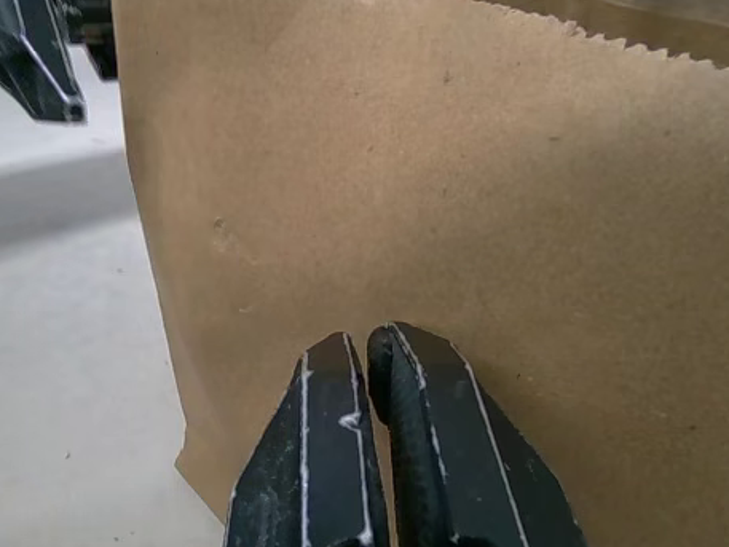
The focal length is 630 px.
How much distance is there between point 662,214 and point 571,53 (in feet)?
0.069

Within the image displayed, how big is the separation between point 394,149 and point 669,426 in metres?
0.051

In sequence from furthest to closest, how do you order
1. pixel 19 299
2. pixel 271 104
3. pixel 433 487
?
1. pixel 19 299
2. pixel 271 104
3. pixel 433 487

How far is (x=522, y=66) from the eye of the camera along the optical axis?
7.9 centimetres

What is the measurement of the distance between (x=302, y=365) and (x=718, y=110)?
57 mm

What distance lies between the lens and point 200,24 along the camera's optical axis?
111mm

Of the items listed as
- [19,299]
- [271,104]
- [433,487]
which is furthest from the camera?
[19,299]

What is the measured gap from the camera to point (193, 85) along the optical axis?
0.117 meters

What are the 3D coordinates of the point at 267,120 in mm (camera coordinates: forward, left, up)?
(109, 17, 27)

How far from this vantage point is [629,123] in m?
0.072

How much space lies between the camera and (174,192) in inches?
5.16

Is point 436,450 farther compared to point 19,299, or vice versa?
point 19,299

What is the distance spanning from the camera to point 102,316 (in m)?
0.229

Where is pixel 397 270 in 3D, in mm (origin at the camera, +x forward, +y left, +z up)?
(98, -5, 0)

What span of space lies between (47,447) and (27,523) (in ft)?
0.083

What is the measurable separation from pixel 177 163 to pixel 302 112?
0.037 meters

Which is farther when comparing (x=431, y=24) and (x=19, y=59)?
(x=19, y=59)

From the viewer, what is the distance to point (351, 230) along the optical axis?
10.3cm

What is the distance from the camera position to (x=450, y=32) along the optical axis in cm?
8.5

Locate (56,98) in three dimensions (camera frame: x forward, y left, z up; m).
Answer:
(0.129, 0.066, 0.038)

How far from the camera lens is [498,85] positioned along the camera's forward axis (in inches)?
3.20

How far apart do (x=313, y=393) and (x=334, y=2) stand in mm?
58

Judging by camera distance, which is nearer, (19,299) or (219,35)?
(219,35)
